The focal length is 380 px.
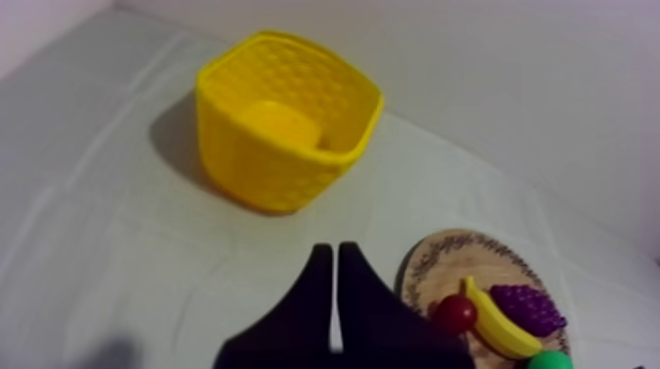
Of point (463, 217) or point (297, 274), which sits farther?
point (463, 217)

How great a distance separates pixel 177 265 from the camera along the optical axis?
34.7 centimetres

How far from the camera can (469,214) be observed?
0.63 meters

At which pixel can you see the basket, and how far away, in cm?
(266, 172), 37.6 cm

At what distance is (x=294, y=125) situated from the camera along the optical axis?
0.55 meters

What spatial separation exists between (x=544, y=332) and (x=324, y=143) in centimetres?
41.6

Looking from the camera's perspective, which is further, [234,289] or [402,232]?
[402,232]

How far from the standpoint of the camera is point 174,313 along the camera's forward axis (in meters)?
0.31

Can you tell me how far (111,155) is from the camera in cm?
39.7

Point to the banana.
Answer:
(495,327)

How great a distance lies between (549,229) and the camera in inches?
28.34

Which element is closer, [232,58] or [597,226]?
[232,58]

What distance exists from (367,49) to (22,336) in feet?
2.16

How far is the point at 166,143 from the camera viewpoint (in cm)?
44.7

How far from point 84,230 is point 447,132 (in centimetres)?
66.0

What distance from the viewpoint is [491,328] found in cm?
42.8

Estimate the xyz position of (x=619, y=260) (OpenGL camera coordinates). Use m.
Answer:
(0.767, -0.195, -0.777)

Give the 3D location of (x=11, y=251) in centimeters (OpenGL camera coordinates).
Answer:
(-30.6, -6.2, -26.5)

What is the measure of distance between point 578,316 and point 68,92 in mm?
896
